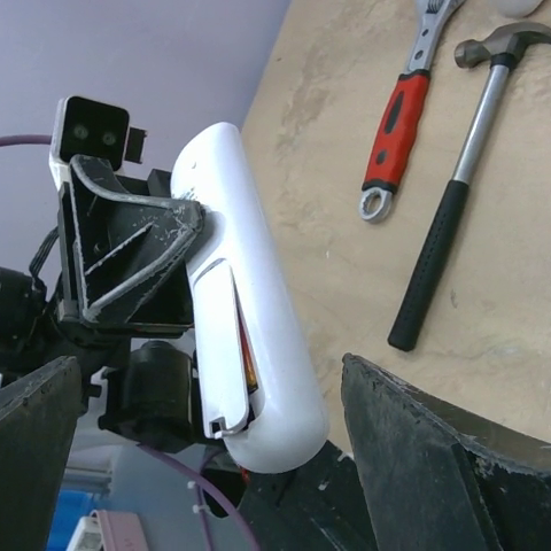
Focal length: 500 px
Q1. Is the separation between the hammer seen at [501, 51] and the tool tip below 78 cm? Answer in JSON.
A1. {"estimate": true}

